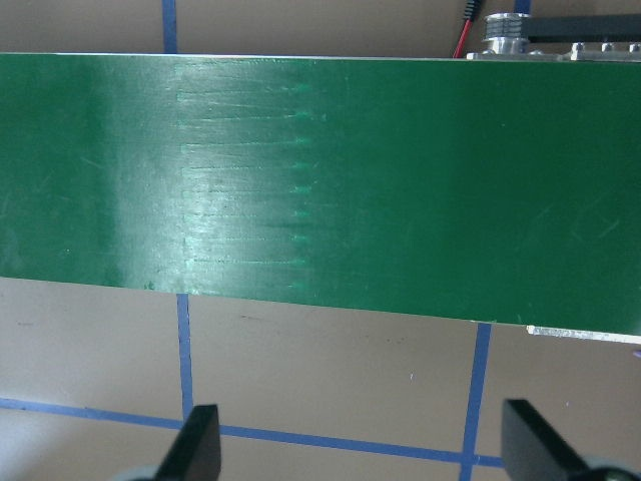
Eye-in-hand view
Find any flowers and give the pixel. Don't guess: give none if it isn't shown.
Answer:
none
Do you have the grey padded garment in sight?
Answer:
No
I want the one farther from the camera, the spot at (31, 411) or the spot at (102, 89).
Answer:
The spot at (31, 411)
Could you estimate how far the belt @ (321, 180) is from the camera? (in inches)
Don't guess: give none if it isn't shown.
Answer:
Roughly 10.8 inches
